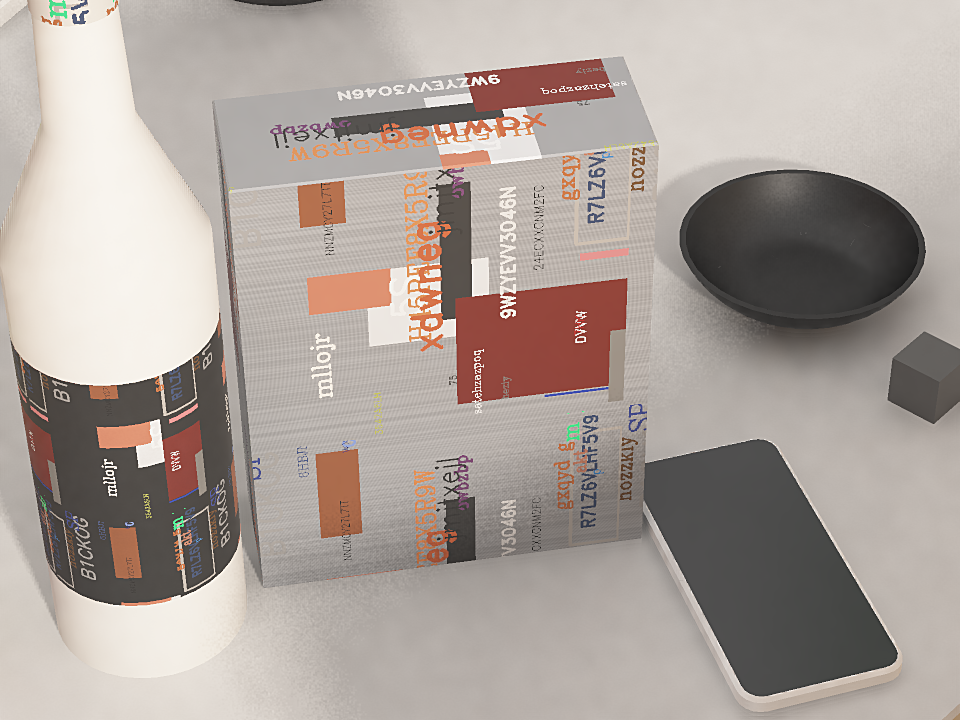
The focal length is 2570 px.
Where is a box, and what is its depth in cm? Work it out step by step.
Pixel: (440, 315)
Opposite edges: (234, 344), (651, 299)
Size in the image = √((651 − 234)² + (344 − 299)²) = 419 px
True size ≈ 15.9 cm
Depth = focal length × true size ÷ size in the image = 2570 × 15.9 ÷ 419 = 97.5 cm
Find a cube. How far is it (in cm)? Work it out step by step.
Pixel: (926, 377)
Opposite edges: (910, 411), (944, 342)
Size in the image = √((944 − 910)² + (411 − 342)²) = 77 px
True size ≈ 3.3 cm
Depth = focal length × true size ÷ size in the image = 2570 × 3.3 ÷ 77 = 110.1 cm
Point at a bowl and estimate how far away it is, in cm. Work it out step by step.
Pixel: (802, 247)
Opposite edges: (681, 249), (925, 249)
Size in the image = 925 − 681 = 244 px
True size ≈ 11.0 cm
Depth = focal length × true size ÷ size in the image = 2570 × 11.0 ÷ 244 = 115.9 cm
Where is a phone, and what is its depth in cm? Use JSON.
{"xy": [764, 577], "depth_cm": 102.8}
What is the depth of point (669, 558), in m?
1.038
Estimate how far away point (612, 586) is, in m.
1.036
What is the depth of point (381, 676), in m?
1.000
